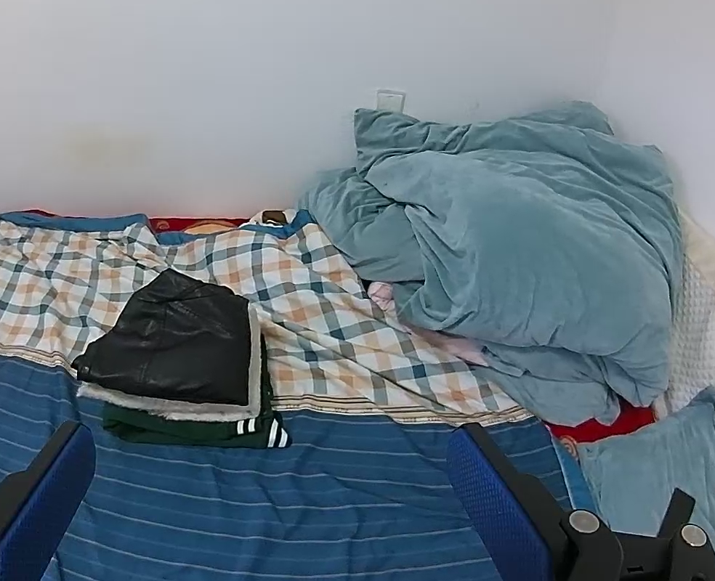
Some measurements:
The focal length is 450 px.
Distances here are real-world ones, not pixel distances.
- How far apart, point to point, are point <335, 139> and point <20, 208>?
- 1018 mm
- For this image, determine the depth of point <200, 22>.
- 944 mm
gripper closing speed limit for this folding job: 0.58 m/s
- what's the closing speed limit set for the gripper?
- the closing speed limit is 0.58 m/s.
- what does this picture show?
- it shows a robot gripper over a bed with a small stack of folded clothes and a heap of teal bedding.
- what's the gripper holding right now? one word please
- nothing
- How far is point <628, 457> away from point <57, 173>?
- 1635 mm
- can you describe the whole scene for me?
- a bed covered with a plaid and blue striped spread sits against a white wall. a folded black leather-looking item with fuzzy grey trim lies on top of something dark green with white stripes, and a big teal blanket is bunched up on the right. two blue-padded gripper fingers show at the bottom edges.
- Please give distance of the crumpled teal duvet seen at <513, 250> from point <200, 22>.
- 924 mm
